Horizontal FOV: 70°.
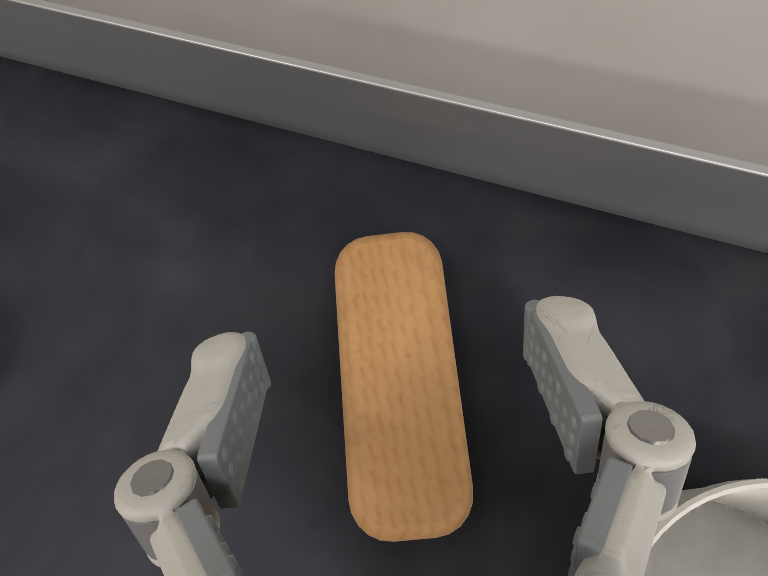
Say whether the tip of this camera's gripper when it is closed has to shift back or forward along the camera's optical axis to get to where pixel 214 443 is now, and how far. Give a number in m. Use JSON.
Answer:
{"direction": "back", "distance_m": 0.025}

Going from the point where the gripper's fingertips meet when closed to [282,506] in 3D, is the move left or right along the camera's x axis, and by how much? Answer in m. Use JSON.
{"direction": "left", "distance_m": 0.037}

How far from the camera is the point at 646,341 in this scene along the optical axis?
0.647ft

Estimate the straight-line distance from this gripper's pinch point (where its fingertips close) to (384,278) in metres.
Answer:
0.06

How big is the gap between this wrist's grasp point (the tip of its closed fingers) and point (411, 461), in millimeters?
52

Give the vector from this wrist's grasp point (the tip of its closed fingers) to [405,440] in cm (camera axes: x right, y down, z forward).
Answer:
(0.4, 3.0, 4.0)

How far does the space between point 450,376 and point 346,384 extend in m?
0.03

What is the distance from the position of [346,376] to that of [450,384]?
0.104 feet

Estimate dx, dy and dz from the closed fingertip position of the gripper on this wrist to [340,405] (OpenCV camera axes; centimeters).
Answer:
(-1.8, 2.8, 7.9)

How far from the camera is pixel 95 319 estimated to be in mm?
218

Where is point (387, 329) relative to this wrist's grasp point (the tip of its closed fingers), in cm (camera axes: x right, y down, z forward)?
(-0.1, -0.2, 5.2)

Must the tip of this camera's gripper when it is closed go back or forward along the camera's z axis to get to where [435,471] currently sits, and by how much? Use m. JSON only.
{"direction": "forward", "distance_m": 0.036}

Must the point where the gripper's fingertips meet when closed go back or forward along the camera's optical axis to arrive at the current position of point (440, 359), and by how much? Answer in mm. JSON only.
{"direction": "forward", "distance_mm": 47}

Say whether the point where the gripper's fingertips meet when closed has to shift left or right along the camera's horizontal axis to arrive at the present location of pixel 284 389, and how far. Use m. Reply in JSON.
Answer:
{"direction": "left", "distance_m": 0.039}

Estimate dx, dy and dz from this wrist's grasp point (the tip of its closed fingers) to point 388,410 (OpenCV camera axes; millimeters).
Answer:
(-1, 22, 43)

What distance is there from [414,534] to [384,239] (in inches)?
3.55

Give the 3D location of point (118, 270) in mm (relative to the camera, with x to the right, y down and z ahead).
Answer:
(-109, -7, 225)

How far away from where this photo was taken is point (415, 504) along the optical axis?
15.3 centimetres

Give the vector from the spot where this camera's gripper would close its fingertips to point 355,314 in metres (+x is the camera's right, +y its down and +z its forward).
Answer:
(-0.011, -0.006, 0.055)

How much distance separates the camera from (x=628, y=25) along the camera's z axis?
25.2 cm
